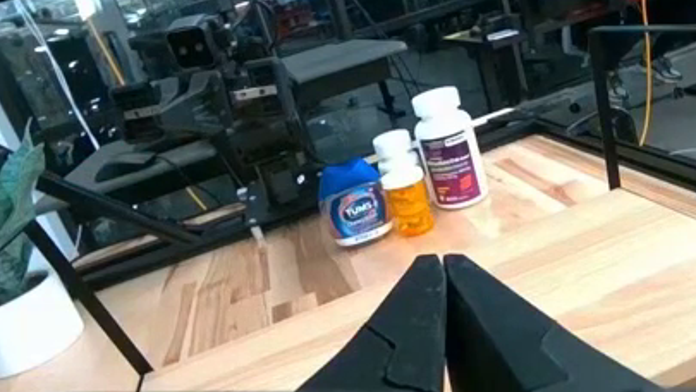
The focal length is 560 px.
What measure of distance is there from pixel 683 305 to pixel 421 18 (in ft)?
10.957

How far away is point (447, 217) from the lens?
0.602 metres

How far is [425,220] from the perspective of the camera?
0.585 m

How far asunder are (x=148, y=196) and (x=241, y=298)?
21.32 inches

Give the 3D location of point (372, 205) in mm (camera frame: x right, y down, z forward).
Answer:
(27, 10, 588)

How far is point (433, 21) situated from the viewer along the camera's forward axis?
135.41 inches

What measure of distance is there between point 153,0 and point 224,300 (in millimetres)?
3193

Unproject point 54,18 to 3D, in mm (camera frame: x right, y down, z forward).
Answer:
(-1691, -1032, 3327)

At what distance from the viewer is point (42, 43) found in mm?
3372

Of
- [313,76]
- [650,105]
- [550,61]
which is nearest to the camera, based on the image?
[313,76]

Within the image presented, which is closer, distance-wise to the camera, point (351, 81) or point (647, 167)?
point (647, 167)

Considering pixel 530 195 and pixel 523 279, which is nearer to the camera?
pixel 523 279

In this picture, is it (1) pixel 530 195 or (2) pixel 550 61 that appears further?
(2) pixel 550 61

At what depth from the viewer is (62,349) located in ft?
1.953

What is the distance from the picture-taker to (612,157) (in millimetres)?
462

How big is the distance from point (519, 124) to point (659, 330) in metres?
0.545

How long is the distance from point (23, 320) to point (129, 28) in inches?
124.79

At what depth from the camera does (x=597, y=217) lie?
1.316 feet

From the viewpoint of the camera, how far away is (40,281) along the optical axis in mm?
625

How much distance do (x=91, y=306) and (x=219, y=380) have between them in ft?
0.338

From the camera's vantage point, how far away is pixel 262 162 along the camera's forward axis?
2.415ft

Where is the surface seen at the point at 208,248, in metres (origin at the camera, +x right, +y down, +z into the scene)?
(-0.178, 0.067, 0.739)

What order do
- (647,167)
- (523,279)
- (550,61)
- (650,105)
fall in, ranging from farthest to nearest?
(550,61), (650,105), (647,167), (523,279)
